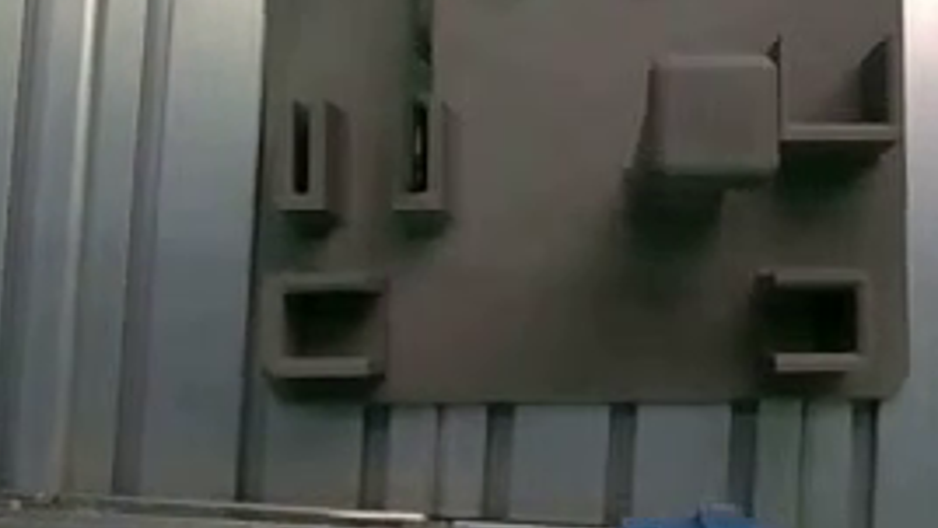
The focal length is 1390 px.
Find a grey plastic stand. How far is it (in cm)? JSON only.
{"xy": [589, 22], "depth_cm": 45.0}
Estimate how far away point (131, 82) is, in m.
0.45
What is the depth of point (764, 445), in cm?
45.2
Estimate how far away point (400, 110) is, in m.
0.45
